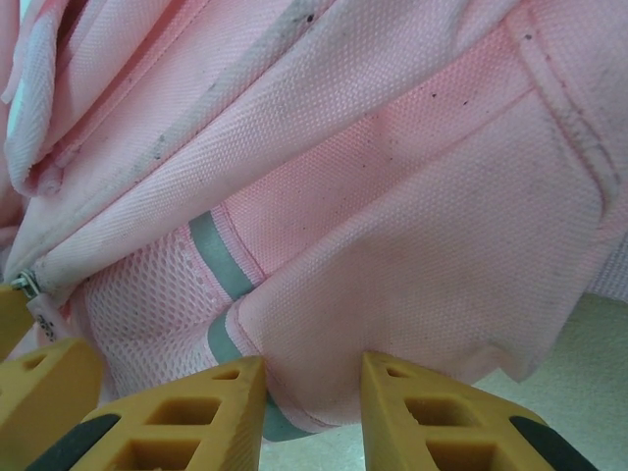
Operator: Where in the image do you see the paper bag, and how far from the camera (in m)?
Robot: No paper bag in view
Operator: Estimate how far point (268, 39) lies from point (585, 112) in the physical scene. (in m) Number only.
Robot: 0.053
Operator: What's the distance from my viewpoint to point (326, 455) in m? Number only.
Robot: 0.145
